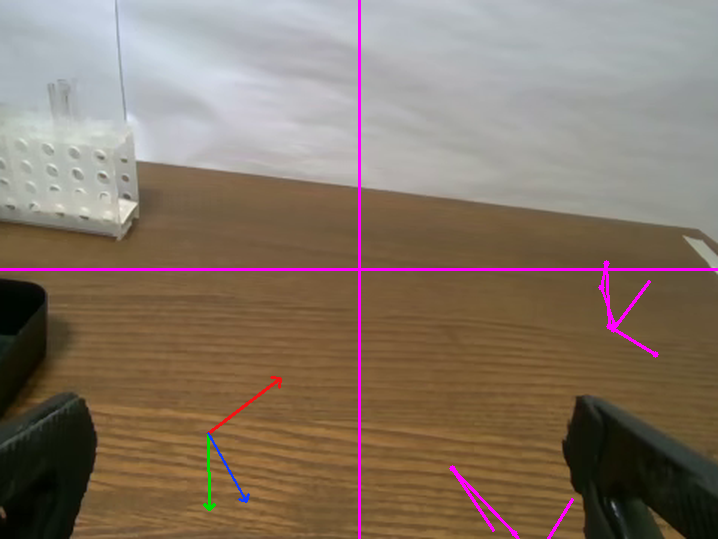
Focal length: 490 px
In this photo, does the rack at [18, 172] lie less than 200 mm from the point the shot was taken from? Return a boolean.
False
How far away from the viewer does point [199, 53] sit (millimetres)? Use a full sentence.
Measured from the camera, point [199, 53] is 536 mm away.
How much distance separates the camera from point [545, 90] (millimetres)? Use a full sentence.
From the lens, point [545, 90] is about 579 mm away.
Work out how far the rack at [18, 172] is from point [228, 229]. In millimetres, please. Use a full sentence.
The rack at [18, 172] and point [228, 229] sit about 187 mm from each other.
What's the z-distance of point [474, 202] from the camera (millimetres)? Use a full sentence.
Relative to the camera, point [474, 202] sits at a depth of 654 mm.
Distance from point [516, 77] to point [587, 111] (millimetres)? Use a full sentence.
As the crow flies, point [587, 111] to point [516, 77] is 100 mm.
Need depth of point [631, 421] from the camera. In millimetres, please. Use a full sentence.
The z-distance from the camera to point [631, 421] is 86 mm.
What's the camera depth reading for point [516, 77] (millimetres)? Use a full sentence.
The range from the camera to point [516, 77] is 569 mm.
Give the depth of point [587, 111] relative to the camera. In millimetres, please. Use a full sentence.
From the look of it, point [587, 111] is 597 mm from the camera.
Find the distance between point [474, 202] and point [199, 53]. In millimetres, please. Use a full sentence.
The distance from point [474, 202] to point [199, 53] is 382 mm.
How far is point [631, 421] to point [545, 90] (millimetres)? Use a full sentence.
distance from point [631, 421] to point [545, 90] is roughly 569 mm
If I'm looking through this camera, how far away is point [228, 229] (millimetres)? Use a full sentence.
Point [228, 229] appears at a camera distance of 488 mm.
